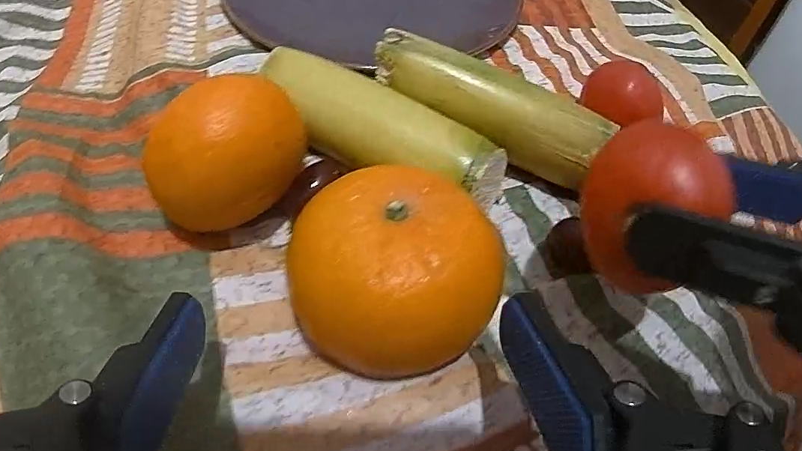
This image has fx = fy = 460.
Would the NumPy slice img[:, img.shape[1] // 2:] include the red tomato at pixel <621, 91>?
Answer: yes
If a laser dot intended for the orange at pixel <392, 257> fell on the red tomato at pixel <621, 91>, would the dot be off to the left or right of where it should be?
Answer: right
